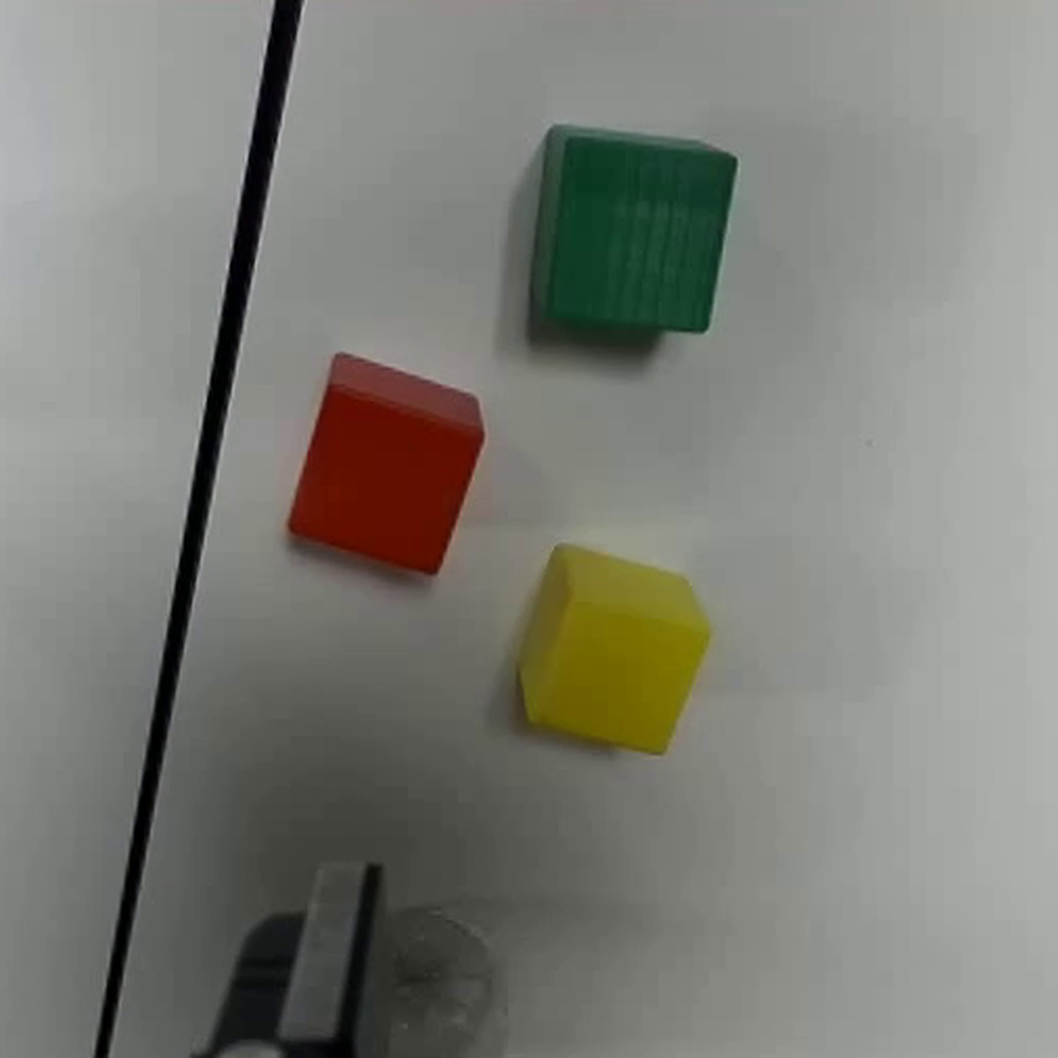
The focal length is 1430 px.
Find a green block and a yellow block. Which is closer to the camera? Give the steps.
Green block: pixel (634, 199), depth ≈ 40.5 cm
Yellow block: pixel (615, 634), depth ≈ 46.4 cm
Depths: 40.5 < 46.4
Answer: green block
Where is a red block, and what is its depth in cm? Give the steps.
Location: (392, 456)
Edges: (312, 441), (465, 489)
Size in pixels = sqrt((465 - 312)^2 + (489 - 441)^2) = 160 px
Actual size ≈ 4.9 cm
Depth = focal length * actual size / size in pixels = 1430 * 4.9 / 160 = 43.8 cm
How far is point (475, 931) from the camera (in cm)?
57.4
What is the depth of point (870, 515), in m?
0.502
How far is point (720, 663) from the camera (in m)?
0.526
